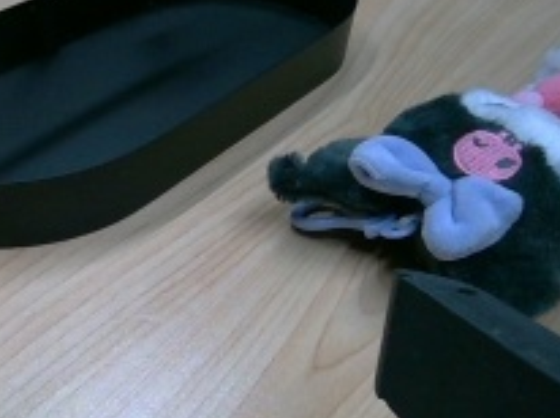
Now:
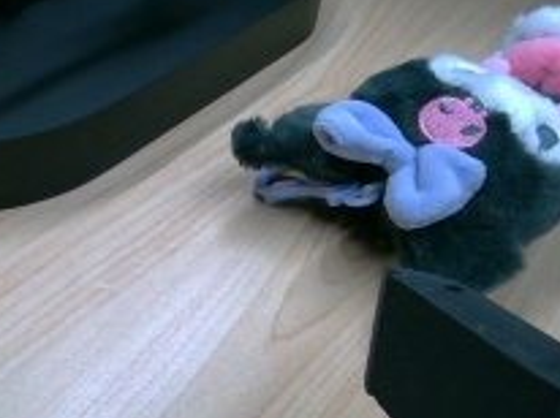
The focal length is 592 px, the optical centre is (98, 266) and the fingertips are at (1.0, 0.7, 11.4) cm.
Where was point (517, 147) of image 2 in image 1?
[554, 179]
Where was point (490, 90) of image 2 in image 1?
[524, 124]
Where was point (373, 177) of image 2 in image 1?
[409, 210]
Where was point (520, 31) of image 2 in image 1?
[551, 64]
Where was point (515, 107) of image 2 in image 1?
[549, 139]
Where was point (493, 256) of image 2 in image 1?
[533, 286]
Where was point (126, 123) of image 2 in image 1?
[164, 159]
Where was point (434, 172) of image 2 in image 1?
[471, 204]
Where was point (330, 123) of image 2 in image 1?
[365, 158]
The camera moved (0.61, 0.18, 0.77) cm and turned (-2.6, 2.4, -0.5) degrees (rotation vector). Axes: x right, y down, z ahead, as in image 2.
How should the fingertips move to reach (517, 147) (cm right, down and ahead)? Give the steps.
In image 1: (554, 179)
Lens distortion: small
With the camera's turn undone = (554, 179) rotated by (2.6, -2.4, 0.5) degrees = (520, 158)
Disparity in y = 158 − 147 = 11 px
Pixels from centre = 158 − 266 = -108 px
Depth = (focal length × move down − pixels from centre × move ahead) / disparity = (592 × 0.18 − (-108) × 0.77) / 11 = (106.56 − (-83.16)) / 11 = 189.72 / 11 = 17.2 cm
Right of the camera ≈ 12.3 cm
Down from the camera ≈ -3.5 cm
Offset = (right, down, depth) − fingertips = (12.3, -3.5, 17.2) − (1.0, 0.7, 11.4) = (11.3, -4.2, 5.8) cm
Would the fingertips close on that exact spot? no
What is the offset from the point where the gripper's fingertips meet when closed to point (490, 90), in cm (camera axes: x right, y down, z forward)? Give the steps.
In image 1: (524, 124)
Lens distortion: small
With the camera's turn undone = (524, 124) rotated by (2.6, -2.4, 0.5) degrees = (493, 103)
Disparity in y = 103 − 90 = 13 px
Pixels from centre = 103 − 266 = -163 px
Depth = (focal length × move down − pixels from centre × move ahead) / disparity = (592 × 0.18 − (-163) × 0.77) / 13 = (106.56 − (-125.51)) / 13 = 232.07 / 13 = 17.9 cm
Right of the camera ≈ 12.0 cm
Down from the camera ≈ -5.4 cm
Offset = (right, down, depth) − fingertips = (12.0, -5.4, 17.9) − (1.0, 0.7, 11.4) = (11.0, -6.1, 6.5) cm
Would the fingertips close on that exact spot? no
